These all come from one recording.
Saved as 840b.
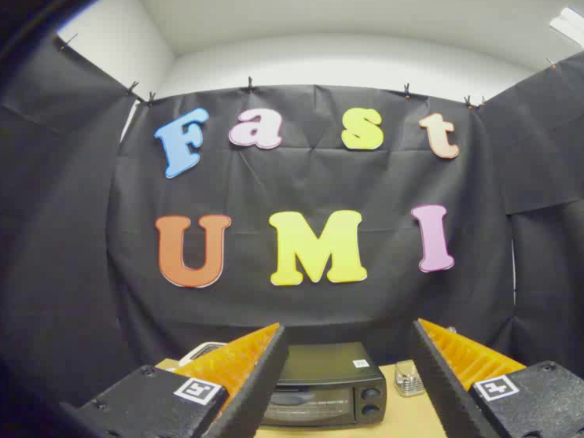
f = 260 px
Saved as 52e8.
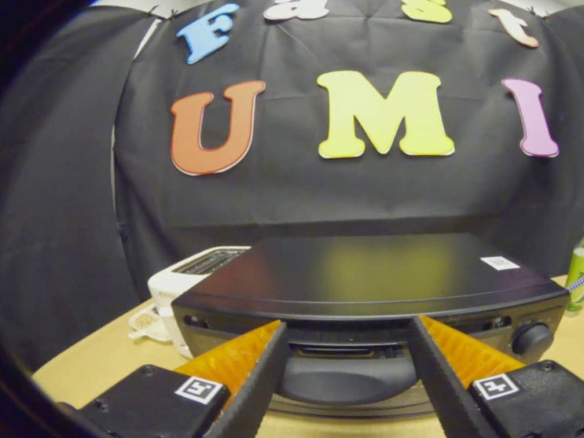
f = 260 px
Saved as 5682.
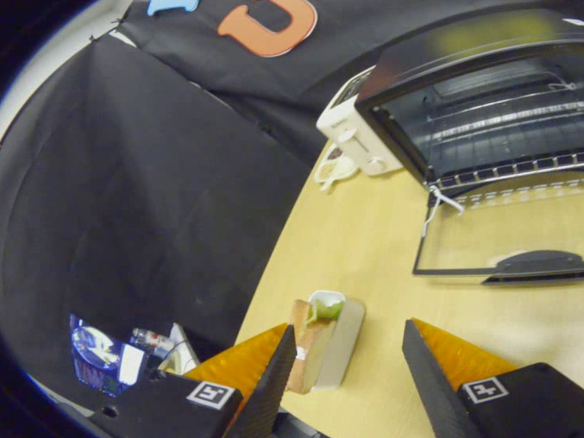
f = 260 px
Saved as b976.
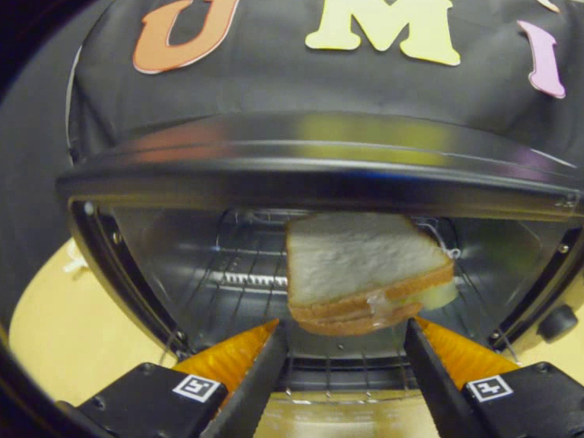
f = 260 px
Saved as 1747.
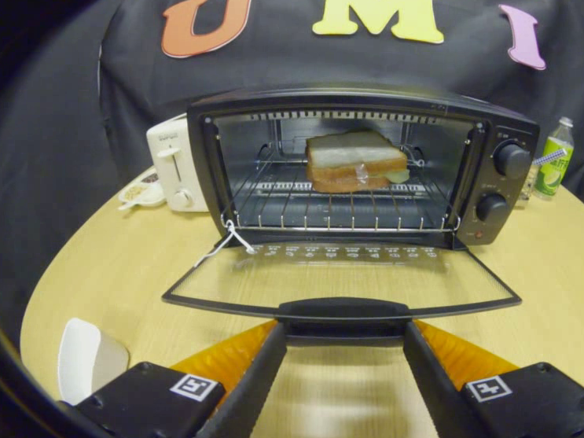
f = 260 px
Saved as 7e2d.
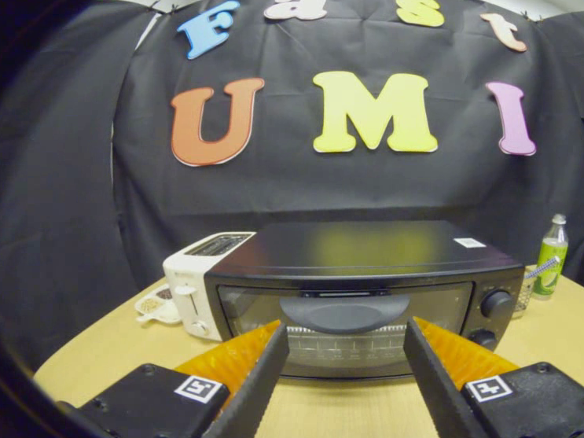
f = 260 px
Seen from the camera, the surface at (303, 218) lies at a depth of 63.2cm.
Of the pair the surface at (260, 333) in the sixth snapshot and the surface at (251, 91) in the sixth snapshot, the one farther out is the surface at (251, 91) in the sixth snapshot.
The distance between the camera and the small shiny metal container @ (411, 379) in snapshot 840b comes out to 47.4cm.
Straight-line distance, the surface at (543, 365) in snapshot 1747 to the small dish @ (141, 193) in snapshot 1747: 55.3cm.
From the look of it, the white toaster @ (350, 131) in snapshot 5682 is 36.7cm from the camera.
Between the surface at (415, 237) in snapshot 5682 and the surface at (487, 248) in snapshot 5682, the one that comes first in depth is the surface at (487, 248) in snapshot 5682.
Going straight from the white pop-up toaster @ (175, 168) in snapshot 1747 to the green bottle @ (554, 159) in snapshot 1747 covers 52.5cm.
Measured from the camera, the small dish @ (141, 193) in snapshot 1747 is 42.8cm away.
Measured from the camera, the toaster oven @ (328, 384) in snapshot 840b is 36.7cm away.
